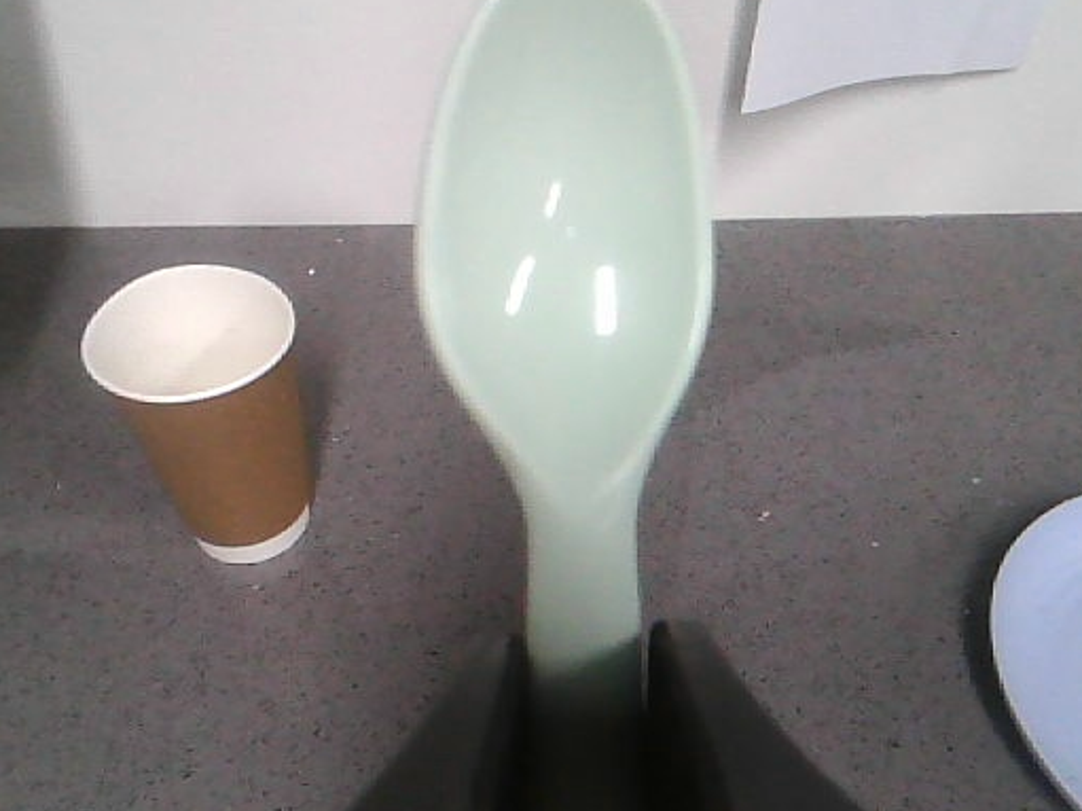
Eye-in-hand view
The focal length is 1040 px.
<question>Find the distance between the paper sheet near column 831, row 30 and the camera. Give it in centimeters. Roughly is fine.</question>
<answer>61 cm.</answer>
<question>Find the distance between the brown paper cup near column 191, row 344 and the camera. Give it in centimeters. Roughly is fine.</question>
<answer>50 cm.</answer>
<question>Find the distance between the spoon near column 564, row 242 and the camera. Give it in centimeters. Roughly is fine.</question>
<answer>14 cm.</answer>
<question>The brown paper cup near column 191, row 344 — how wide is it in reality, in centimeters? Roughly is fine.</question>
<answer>Roughly 7 cm.</answer>
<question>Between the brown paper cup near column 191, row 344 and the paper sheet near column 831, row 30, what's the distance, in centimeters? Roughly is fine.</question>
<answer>About 40 cm, straight-line.</answer>
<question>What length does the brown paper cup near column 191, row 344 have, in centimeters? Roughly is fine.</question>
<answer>Probably 14 cm.</answer>
